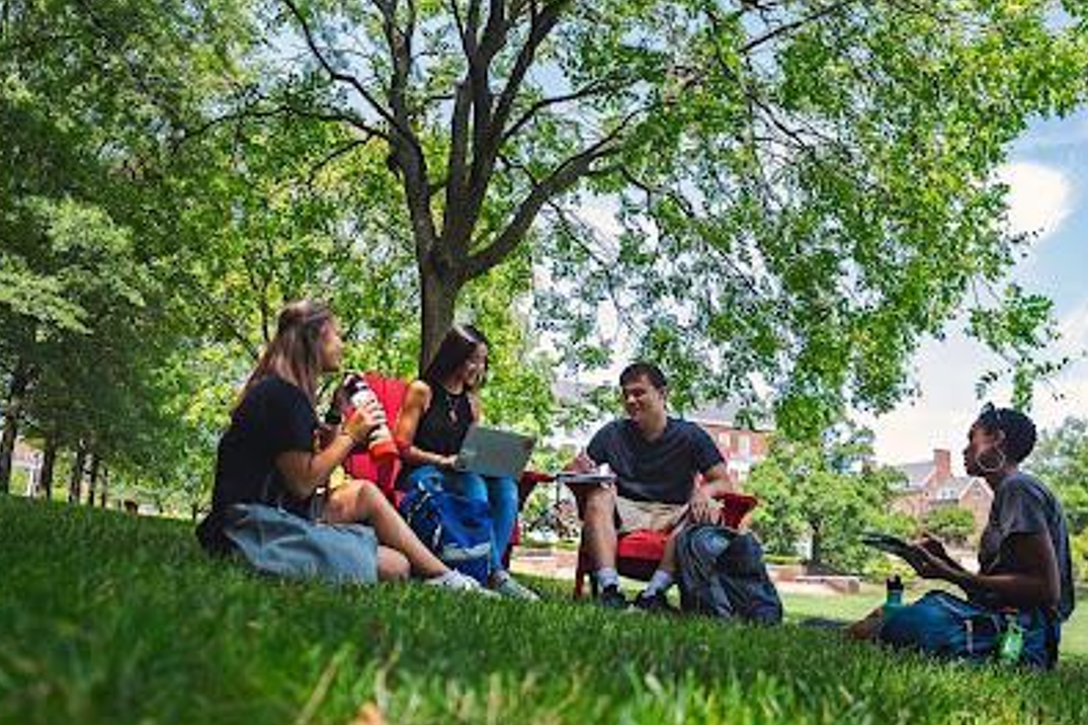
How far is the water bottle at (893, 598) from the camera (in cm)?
520.1
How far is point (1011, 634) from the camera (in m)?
4.684
